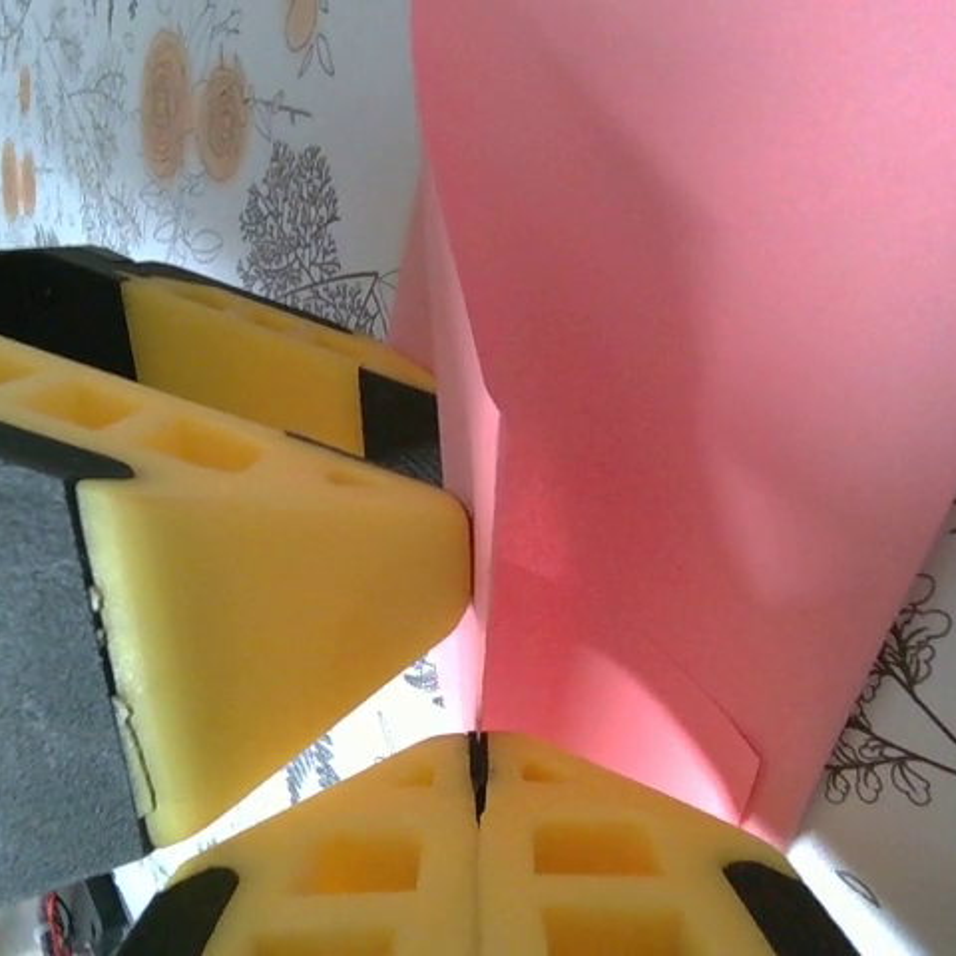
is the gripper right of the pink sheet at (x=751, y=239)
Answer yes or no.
no
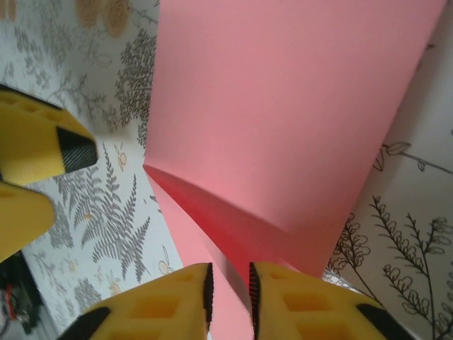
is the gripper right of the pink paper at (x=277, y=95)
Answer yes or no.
no
